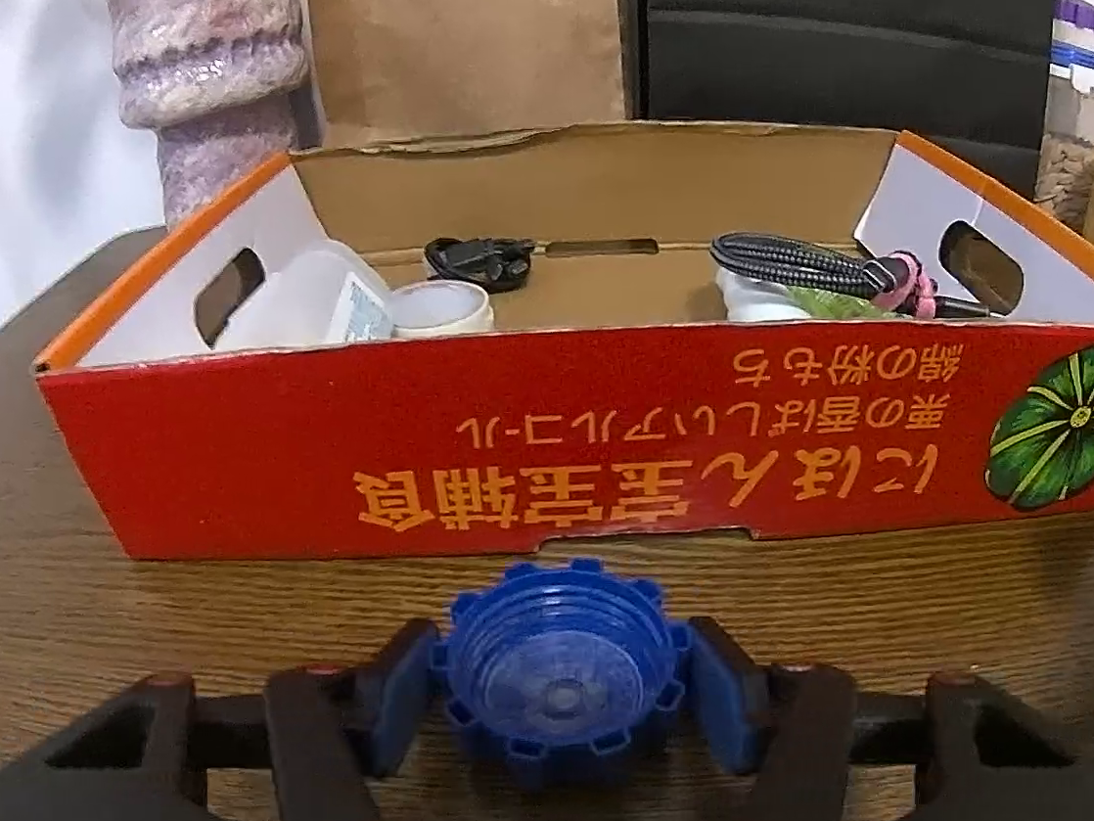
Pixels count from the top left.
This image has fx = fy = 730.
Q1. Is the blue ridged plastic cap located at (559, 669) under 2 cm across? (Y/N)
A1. N

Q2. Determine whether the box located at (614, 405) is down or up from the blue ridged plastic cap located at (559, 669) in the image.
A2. up

